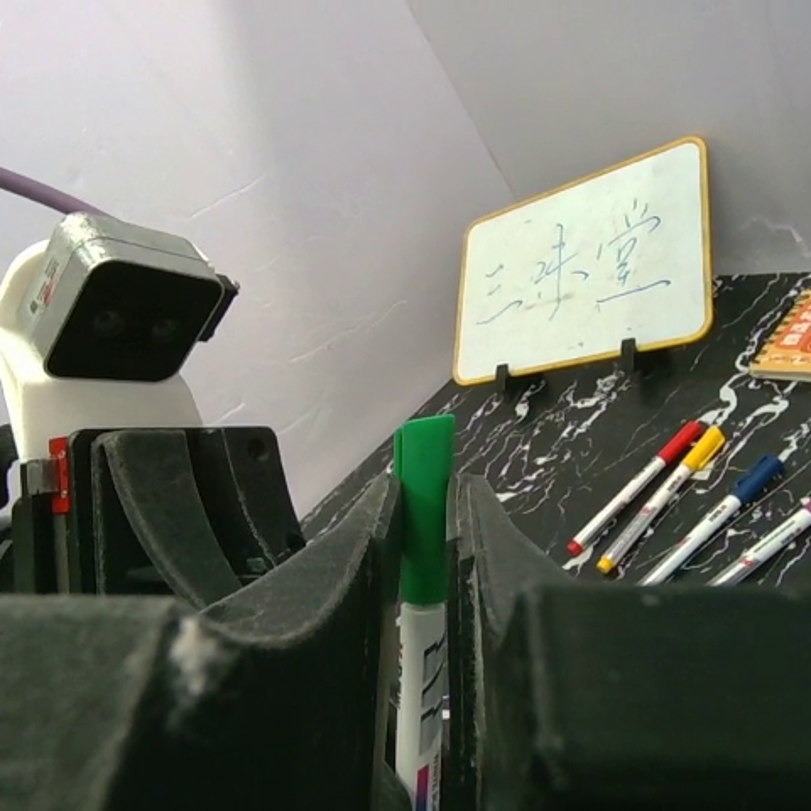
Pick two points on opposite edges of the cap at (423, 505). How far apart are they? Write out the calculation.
Actual size ≈ 4.1 cm
Edges: (423, 418), (423, 605)
Size in pixels = 605 - 418 = 187 px
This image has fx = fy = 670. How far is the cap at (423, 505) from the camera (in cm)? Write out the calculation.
Depth = focal length · actual size / size in pixels = 670 · 4.1 / 187 = 14.7 cm
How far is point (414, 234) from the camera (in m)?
0.827
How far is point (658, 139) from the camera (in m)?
0.670
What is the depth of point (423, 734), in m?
0.147
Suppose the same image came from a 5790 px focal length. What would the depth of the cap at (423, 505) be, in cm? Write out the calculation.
Depth = focal length · actual size / size in pixels = 5790 · 4.1 / 187 = 126.9 cm
